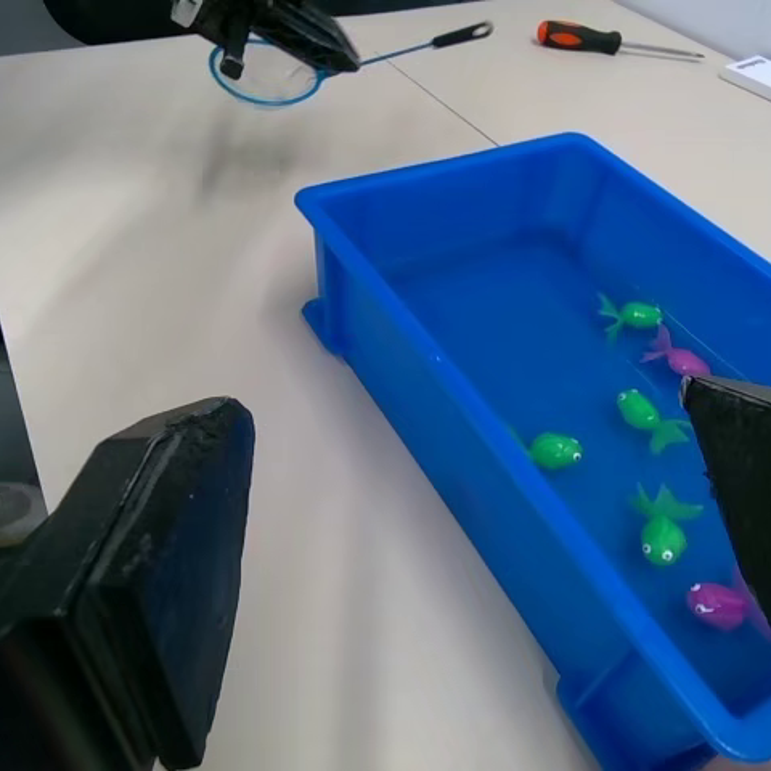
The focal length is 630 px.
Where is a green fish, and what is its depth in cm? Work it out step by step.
Pixel: (638, 410)
Edge pixels: (630, 390), (675, 442)
Size in pixels = sqrt((675 - 630)**2 + (442 - 390)**2) = 69 px
Physical size ~ 3.4 cm
Depth = focal length * physical size / size in pixels = 630 * 3.4 / 69 = 31.0 cm
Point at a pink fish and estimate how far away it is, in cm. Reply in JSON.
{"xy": [685, 362], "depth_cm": 34.8}
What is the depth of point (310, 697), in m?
0.24
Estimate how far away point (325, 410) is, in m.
0.33
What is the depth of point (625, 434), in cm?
31.8
